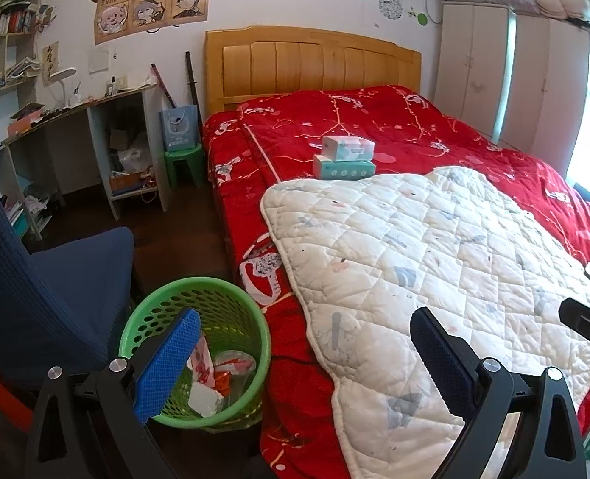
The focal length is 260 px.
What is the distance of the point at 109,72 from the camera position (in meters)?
1.188

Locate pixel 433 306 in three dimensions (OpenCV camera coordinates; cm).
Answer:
(18.9, 9.3, 31.5)

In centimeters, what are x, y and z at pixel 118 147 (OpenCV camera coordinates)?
(-109.6, -55.9, 127.1)

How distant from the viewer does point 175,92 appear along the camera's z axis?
147.2 cm

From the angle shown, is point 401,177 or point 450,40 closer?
point 401,177

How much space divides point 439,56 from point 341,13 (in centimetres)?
107.9

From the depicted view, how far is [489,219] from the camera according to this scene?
538mm

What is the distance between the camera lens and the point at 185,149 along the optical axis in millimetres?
1560

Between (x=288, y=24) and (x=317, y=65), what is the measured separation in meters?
0.394

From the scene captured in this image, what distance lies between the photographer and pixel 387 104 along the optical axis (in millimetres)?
1526

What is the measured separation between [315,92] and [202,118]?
79.8 centimetres

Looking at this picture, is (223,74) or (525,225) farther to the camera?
(223,74)

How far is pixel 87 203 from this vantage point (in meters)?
1.566

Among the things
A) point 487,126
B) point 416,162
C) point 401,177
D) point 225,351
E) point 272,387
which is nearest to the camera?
point 272,387

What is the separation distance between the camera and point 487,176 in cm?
82.7

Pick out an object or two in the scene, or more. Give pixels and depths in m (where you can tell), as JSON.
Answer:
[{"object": "cluttered desk", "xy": [71, 110]}, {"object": "green perforated trash basket", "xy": [236, 301], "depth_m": 0.448}, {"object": "red bedspread", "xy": [389, 119], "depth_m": 1.413}, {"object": "blue chair", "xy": [41, 284]}, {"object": "white quilt", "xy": [452, 267], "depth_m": 0.396}]

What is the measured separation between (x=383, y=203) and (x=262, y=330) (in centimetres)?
36.6

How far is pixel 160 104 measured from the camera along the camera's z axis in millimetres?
1448
